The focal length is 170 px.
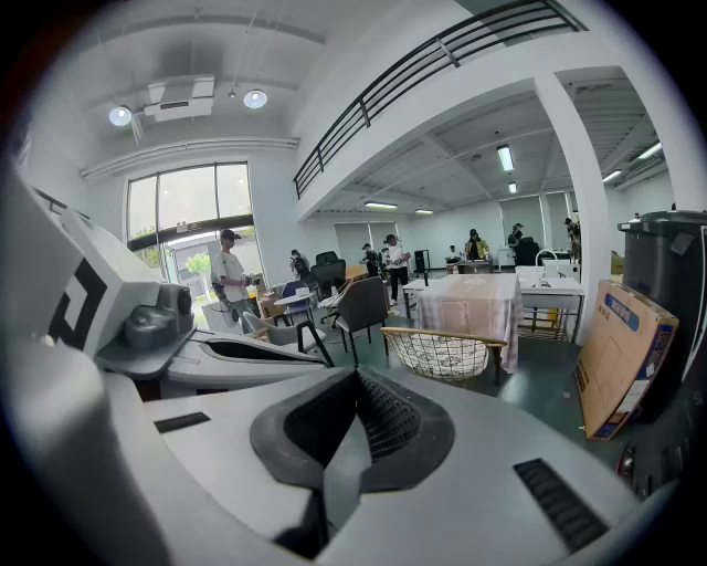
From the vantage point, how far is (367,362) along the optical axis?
1.509m

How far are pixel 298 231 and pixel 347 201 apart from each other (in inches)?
60.72

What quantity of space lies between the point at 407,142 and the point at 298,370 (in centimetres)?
246.9

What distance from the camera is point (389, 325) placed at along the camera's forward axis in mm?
2273

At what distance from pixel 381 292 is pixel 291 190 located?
4296 millimetres

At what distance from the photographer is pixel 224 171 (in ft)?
10.825

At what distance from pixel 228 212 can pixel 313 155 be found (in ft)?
8.558

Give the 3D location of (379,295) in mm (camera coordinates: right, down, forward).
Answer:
(185, 101, 1309)

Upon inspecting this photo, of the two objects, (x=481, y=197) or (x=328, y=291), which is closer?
(x=328, y=291)

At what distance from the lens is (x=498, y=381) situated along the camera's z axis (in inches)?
33.31

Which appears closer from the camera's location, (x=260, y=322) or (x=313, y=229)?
(x=260, y=322)

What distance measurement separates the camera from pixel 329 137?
8.846ft

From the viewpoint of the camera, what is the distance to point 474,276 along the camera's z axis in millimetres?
1238

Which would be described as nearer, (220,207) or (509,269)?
(220,207)

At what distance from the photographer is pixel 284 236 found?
13.495 feet

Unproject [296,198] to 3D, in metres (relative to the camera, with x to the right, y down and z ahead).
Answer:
(-1.648, -2.345, 4.189)

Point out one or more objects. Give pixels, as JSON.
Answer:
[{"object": "chair", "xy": [443, 354]}]

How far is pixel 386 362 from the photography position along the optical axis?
146.2 centimetres
